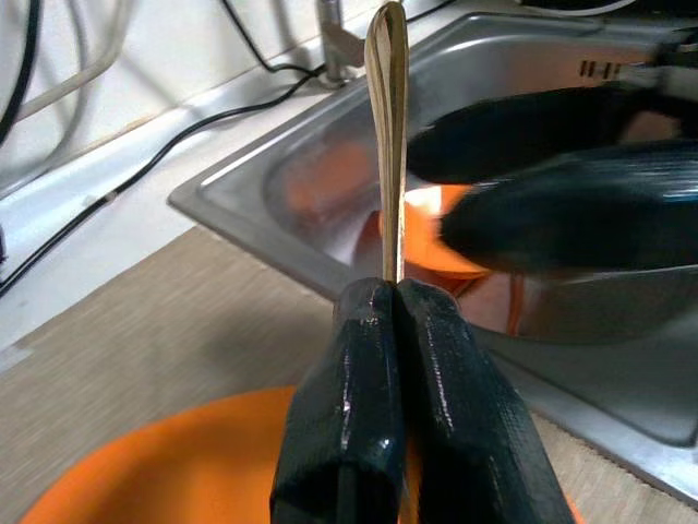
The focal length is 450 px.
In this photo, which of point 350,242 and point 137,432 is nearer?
point 137,432

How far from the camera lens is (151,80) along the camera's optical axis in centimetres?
42.3

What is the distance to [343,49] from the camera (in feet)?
1.56

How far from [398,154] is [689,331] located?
213mm

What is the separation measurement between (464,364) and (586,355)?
0.649 ft

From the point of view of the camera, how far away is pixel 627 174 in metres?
0.09

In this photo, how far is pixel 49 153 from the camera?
381mm

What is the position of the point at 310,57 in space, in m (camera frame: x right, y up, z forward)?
(-0.048, 0.256, 0.537)

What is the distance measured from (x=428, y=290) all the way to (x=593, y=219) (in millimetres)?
41

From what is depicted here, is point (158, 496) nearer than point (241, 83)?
Yes

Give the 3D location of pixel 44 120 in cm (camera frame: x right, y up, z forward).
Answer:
(-25.7, 12.3, 36.8)

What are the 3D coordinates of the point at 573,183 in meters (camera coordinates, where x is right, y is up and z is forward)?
(0.048, 0.018, 0.094)

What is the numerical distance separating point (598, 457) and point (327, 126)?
38.4cm

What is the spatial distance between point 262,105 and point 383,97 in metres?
0.41

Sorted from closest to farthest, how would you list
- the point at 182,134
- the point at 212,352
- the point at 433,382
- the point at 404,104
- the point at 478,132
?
the point at 433,382 → the point at 404,104 → the point at 478,132 → the point at 212,352 → the point at 182,134

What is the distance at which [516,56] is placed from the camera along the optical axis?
581mm

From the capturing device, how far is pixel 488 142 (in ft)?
0.50

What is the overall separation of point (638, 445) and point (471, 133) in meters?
0.16

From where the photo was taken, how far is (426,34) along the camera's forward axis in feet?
2.02

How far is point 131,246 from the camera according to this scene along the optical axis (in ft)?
1.16

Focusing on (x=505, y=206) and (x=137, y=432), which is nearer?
(x=505, y=206)

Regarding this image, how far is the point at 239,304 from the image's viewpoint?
0.29 m

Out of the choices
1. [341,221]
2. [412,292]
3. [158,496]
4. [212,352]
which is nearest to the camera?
[412,292]
